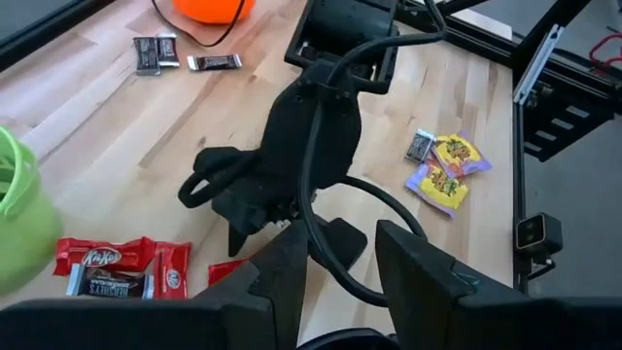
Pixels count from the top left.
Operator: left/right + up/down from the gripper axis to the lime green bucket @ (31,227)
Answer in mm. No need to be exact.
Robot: Left: 248 millimeters and down: 73 millimeters.
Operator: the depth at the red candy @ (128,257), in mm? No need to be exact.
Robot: ~316 millimeters.
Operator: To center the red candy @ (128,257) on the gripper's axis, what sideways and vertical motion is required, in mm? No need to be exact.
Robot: Left: 198 millimeters and down: 127 millimeters.
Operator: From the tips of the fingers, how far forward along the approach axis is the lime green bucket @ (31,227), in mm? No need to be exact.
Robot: ~134 millimeters.
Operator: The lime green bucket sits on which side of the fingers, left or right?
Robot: Left.
